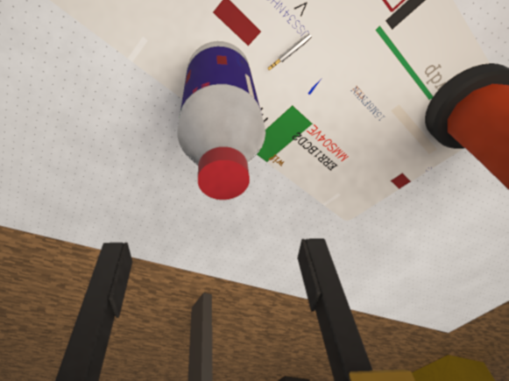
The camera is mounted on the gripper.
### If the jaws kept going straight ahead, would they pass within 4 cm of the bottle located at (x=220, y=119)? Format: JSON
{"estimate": true}

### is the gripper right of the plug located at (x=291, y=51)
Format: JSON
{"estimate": false}

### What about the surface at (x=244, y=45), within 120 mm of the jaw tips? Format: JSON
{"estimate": false}

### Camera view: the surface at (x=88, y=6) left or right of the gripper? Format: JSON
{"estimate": "left"}

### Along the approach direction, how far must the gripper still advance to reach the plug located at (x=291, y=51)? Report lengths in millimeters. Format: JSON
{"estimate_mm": 198}

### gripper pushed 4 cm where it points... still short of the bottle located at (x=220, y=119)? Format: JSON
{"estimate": true}

